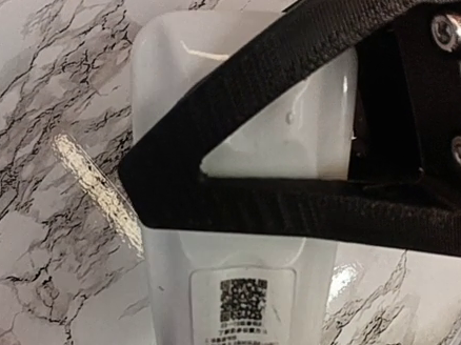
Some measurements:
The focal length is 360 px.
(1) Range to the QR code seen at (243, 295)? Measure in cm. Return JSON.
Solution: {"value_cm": 8.1}
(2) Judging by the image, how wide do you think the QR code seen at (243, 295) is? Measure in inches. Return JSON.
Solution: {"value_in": 0.4}
